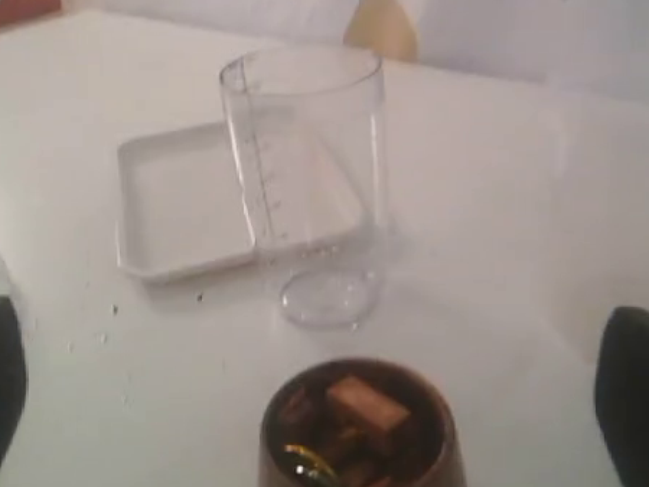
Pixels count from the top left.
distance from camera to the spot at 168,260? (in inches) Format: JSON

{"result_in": 20.5}

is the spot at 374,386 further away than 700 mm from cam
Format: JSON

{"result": false}

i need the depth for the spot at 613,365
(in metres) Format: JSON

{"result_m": 0.119}

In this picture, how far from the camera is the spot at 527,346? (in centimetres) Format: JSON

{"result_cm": 40.8}

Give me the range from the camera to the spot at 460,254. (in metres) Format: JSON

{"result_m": 0.498}

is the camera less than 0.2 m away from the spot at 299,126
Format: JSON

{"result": false}

